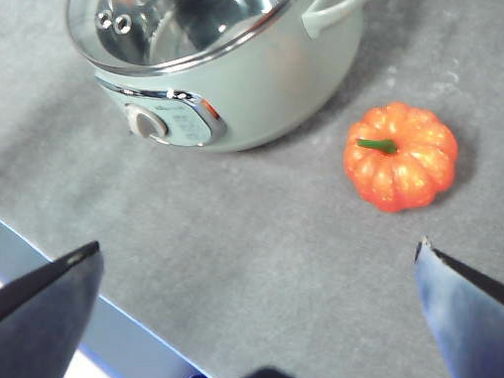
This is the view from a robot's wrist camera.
If the gripper shifted slightly right, as seen from its camera, would its distance to the lid at <146, 15> become larger or smaller?
Larger
Were the lid at <146, 15> moved across to the gripper's other side, would it appear left of the gripper in the image?
No
